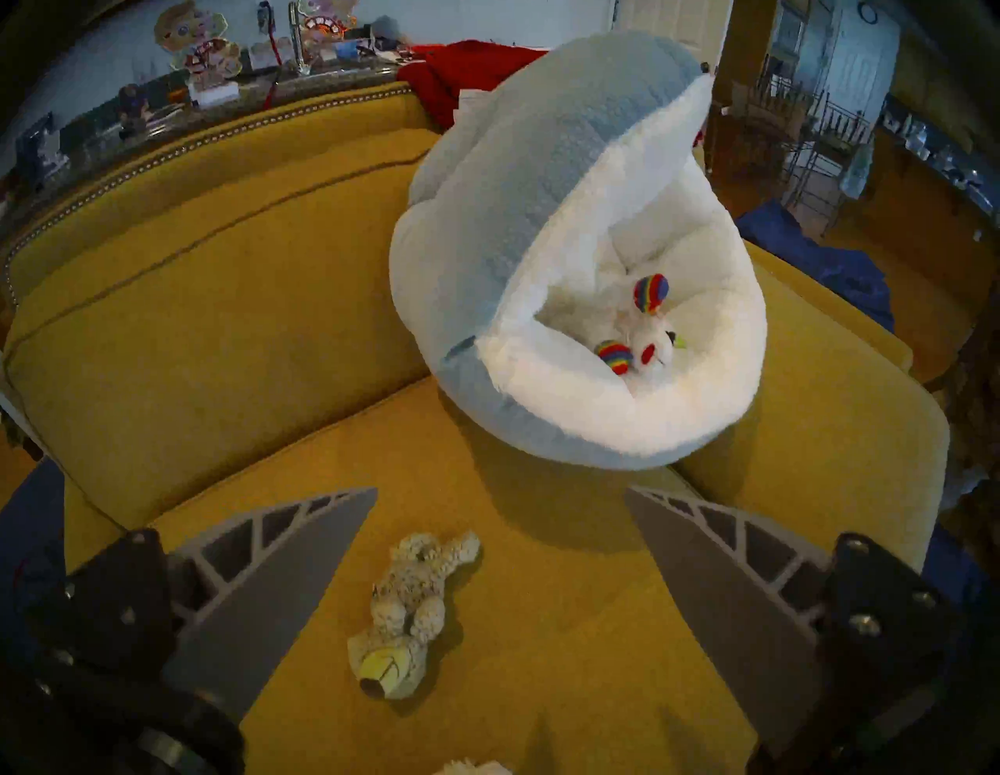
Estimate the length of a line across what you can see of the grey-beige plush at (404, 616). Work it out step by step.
Physical size: about 11.9 cm
Edges: (374, 684), (439, 540)
Size in pixels = sqrt((439 - 374)^2 + (684 - 540)^2) = 158 px
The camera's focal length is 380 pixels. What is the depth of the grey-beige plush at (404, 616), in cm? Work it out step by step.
Depth = focal length * physical size / size in pixels = 380 * 11.9 / 158 = 28.6 cm
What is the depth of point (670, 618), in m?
0.32
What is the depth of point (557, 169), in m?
0.20
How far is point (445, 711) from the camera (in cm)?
26.4
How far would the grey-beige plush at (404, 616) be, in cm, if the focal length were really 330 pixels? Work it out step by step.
Depth = focal length * physical size / size in pixels = 330 * 11.9 / 158 = 24.9 cm
